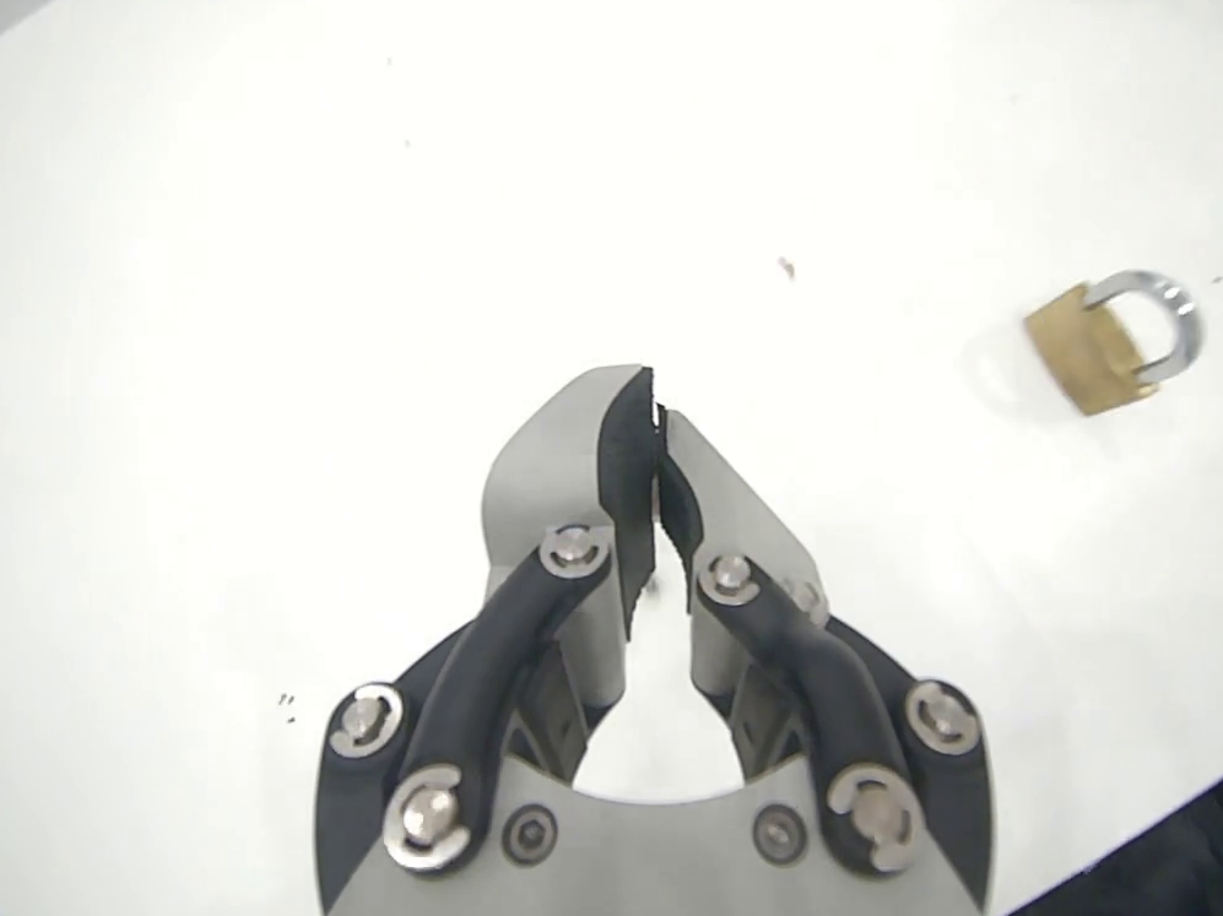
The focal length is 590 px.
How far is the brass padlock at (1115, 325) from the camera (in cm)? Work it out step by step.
Physical size ~ 4.2 cm
Edges: (1091, 286), (1156, 391)
Apparent size = sqrt((1156 - 1091)**2 + (391 - 286)**2) = 123 px
Distance from the camera = focal length * physical size / apparent size = 590 * 4.2 / 123 = 20.1 cm
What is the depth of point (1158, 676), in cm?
20.7
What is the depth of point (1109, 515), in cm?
21.9
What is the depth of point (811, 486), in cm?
22.6
